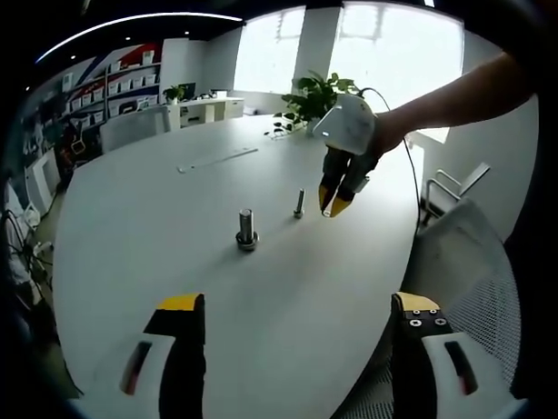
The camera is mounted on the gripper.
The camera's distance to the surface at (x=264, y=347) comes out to 7 in.
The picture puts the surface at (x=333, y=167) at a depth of 12 in.
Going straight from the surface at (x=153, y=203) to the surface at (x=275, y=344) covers 15 in.
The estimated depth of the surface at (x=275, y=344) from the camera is 7 in.
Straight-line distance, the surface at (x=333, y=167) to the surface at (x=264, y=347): 11 in.
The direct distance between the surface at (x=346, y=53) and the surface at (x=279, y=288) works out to 118 in.
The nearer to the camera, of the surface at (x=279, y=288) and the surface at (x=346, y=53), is the surface at (x=279, y=288).
